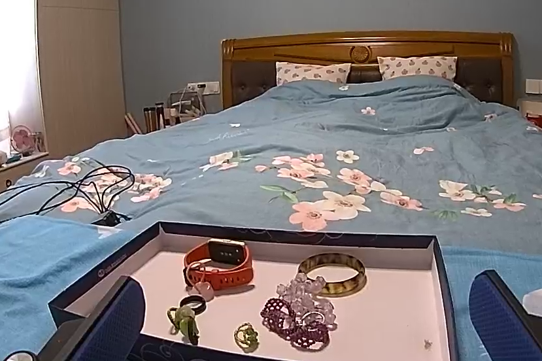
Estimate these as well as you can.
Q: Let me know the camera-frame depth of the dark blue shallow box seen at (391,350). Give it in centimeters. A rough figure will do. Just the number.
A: 26
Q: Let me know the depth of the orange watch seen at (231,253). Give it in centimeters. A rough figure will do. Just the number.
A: 38
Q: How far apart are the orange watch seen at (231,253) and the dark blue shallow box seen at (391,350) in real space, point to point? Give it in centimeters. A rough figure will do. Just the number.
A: 19
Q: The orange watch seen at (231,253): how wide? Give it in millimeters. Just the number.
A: 63
